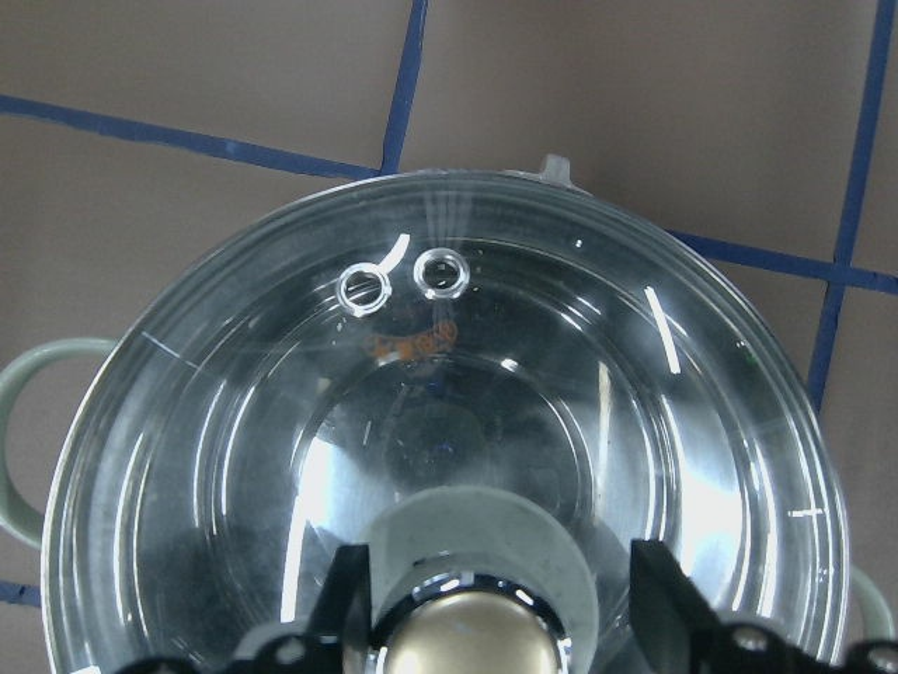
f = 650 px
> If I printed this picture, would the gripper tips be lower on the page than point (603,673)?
No.
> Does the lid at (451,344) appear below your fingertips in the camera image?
No.
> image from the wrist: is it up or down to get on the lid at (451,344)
Go up.
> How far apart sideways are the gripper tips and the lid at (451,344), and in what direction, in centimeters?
Approximately 1.2 cm left.
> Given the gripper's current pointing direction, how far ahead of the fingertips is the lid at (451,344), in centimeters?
Roughly 5.7 cm ahead of the tips.
